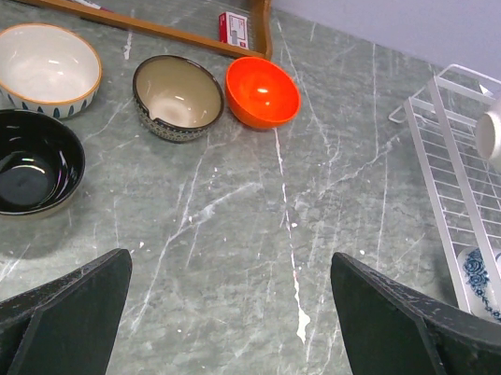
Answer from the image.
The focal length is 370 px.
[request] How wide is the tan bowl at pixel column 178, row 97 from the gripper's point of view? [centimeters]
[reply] 10.8cm, roughly.
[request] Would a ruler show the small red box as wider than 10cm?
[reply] no
